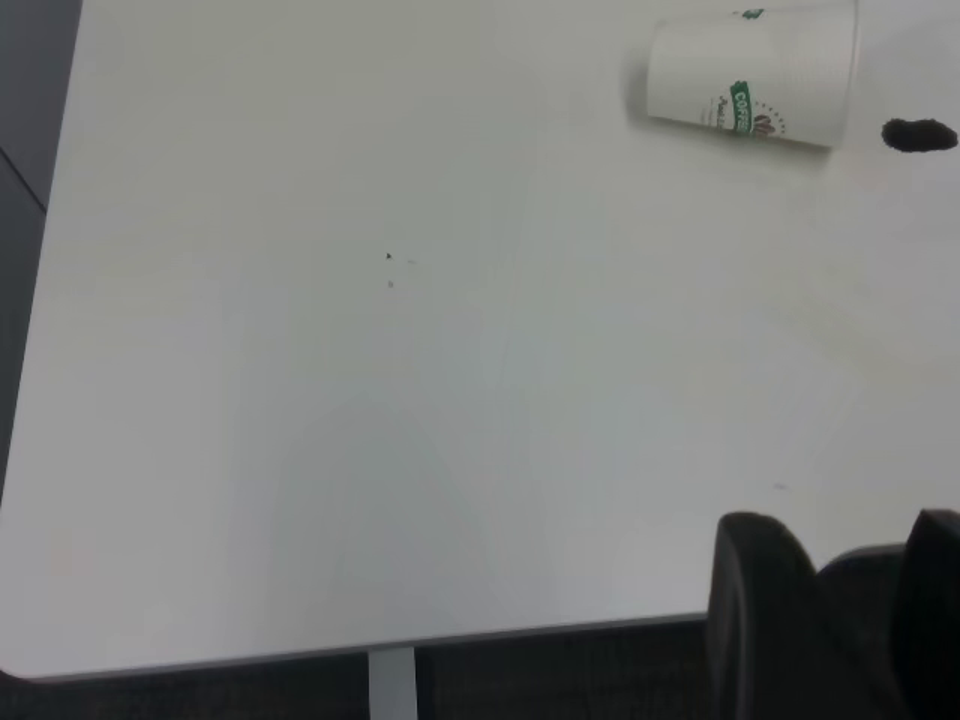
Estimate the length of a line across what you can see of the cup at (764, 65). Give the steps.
Physical size ≈ 11.9 cm
Opposite edges: (650, 54), (853, 75)
Size in pixels = √((853 − 650)² + (75 − 54)²) = 204 px
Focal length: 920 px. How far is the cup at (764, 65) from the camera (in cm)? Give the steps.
Depth = focal length × physical size / size in pixels = 920 × 11.9 / 204 = 53.7 cm
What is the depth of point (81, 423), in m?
0.523
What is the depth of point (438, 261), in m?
0.562
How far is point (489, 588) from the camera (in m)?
0.472
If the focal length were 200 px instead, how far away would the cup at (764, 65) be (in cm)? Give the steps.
Depth = focal length × physical size / size in pixels = 200 × 11.9 / 204 = 11.7 cm
